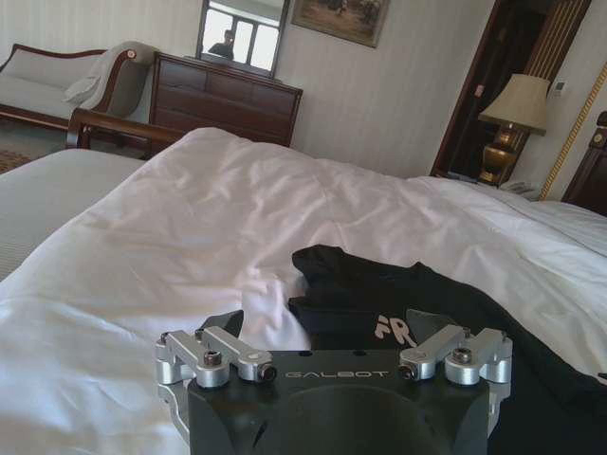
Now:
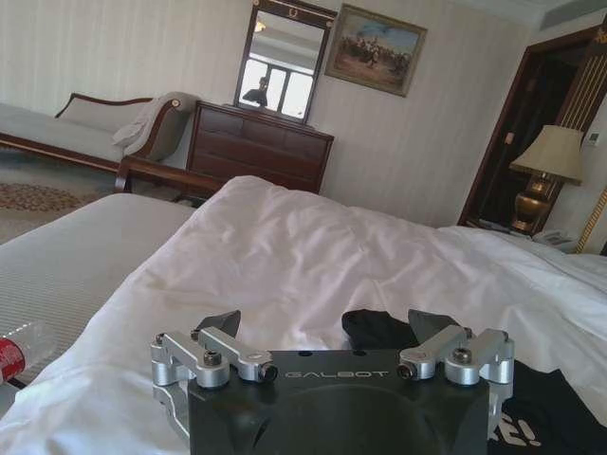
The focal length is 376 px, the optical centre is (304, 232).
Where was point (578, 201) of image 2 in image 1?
[542, 151]
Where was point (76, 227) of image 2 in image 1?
[23, 182]
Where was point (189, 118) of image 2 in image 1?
[148, 72]
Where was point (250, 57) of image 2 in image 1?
[211, 6]
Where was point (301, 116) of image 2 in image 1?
[269, 69]
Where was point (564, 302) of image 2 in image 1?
[523, 243]
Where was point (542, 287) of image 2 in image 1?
[503, 230]
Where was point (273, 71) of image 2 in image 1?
[239, 24]
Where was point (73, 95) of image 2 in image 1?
[15, 46]
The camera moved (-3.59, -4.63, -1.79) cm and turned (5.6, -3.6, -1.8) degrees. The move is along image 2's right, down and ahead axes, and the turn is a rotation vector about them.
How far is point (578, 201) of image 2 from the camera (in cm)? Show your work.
Same point in image 1: (542, 151)
Lens distortion: small
Without the rotation = (542, 151) rotated by (-5.6, 3.6, 1.8) degrees = (574, 194)
Disparity in y = 194 - 201 = -7 px, too small to triangulate
Depth by eye ≈ 242.3 cm
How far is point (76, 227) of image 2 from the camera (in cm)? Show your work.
Same point in image 1: (23, 182)
Lens distortion: small
Without the rotation = (23, 182) rotated by (-5.6, 3.6, 1.8) degrees = (62, 212)
Disparity in y = 212 - 227 = -15 px
Pixels from centre = 212 - 232 = -20 px
Depth = (focal length · move down - pixels from centre · move ahead) / disparity = (376 · (-4.63) - (-20) · (-1.79)) / (-15) = (-1740.88 - 35.8) / (-15) = -1776.68 / (-15) = 118.4 cm
